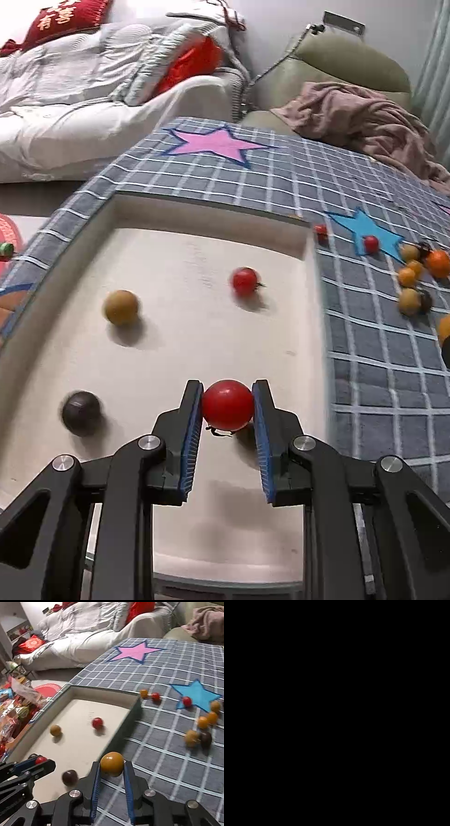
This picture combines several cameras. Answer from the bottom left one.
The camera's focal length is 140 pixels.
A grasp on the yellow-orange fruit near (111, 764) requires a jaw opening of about 0.020m.
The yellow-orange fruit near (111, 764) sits 0.114m from the camera.
